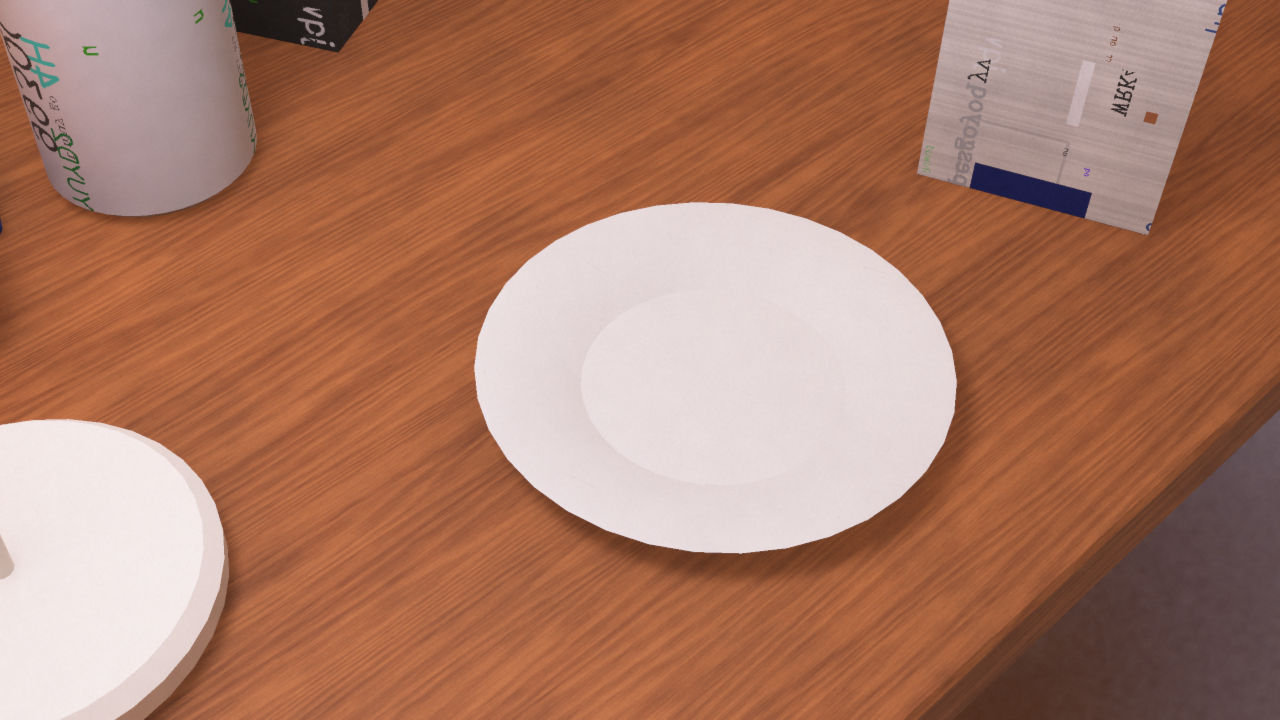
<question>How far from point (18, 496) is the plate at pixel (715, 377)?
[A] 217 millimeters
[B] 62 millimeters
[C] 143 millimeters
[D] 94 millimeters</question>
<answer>[A]</answer>
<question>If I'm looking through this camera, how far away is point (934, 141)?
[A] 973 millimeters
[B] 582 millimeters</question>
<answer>[B]</answer>
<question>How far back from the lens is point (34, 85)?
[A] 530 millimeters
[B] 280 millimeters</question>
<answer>[A]</answer>
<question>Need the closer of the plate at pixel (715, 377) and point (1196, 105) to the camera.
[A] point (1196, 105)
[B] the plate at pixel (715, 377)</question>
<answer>[B]</answer>
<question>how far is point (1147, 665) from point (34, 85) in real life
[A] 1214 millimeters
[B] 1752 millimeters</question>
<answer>[A]</answer>
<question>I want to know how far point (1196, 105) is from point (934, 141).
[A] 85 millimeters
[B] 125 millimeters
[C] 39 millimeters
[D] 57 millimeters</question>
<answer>[B]</answer>
